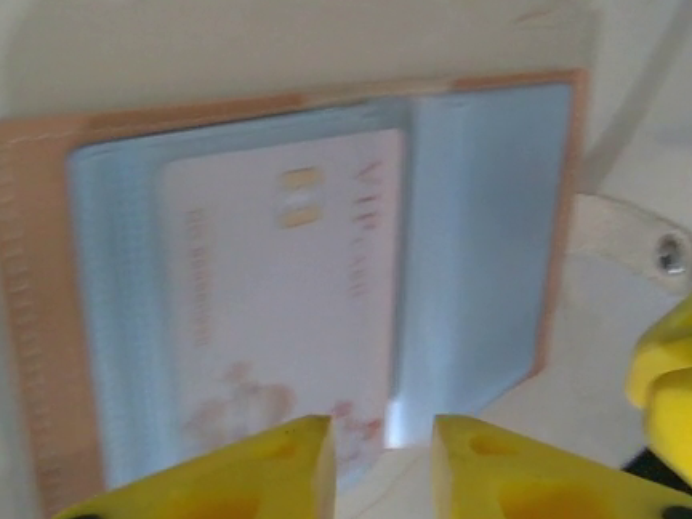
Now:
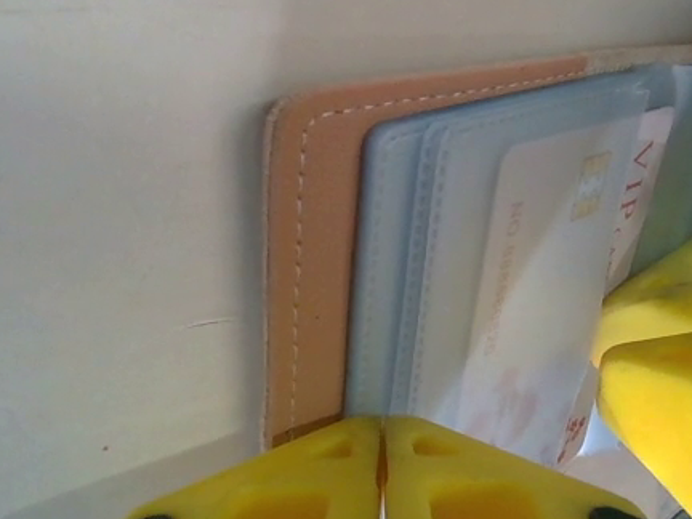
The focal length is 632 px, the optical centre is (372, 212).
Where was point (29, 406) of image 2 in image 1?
out of view
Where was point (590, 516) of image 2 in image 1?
on the gripper
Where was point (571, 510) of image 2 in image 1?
on the gripper
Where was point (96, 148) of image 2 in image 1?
out of view
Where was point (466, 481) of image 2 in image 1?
moved
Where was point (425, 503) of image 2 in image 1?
on the gripper
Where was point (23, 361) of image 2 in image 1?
out of view
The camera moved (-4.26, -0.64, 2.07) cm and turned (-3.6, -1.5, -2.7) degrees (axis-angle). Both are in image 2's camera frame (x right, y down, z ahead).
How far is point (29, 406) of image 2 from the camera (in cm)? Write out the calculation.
Same point in image 1: out of view, so can't triangulate
Depth by eye ≈ 6.6 cm
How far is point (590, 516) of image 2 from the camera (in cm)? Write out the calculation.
Same point in image 1: it moves with the camera, so can't triangulate
Depth by eye ≈ 6.3 cm
